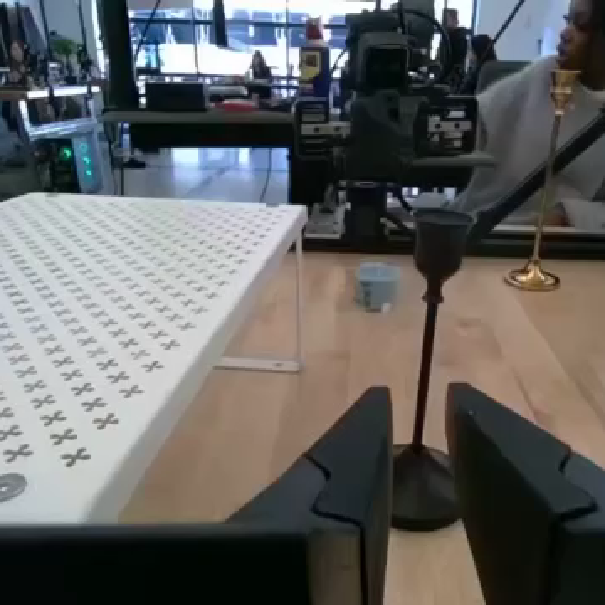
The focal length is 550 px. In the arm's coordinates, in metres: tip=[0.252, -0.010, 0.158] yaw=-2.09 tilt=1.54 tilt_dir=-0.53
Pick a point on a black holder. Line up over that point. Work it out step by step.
Black holder: pixel (424, 496)
Going straight down, the gripper lands at: (404, 526)
Gap right in the image ≈ 0.029 m
Gap up in the image ≈ 0.149 m
Image right, in the arm's axes = (cos(yaw), sin(yaw)) = (cos(-2.09), sin(-2.09)) = (-0.496, -0.868)
Image up, in the arm's axes = (-sin(yaw), cos(yaw)) = (0.868, -0.496)
Move = gap right · image right + gap up · image up = 0.029 · (-0.496, -0.868) + 0.149 · (0.868, -0.496) = (0.115, -0.099) m
New position = tip + move = (0.252, -0.010) + (0.115, -0.099) = (0.367, -0.109) m
Length of the move = √(0.115² + (-0.099)²) = 0.152 m
Lined up before moving (within 0.02 m)? 0.152 ≥ 0.02, so no
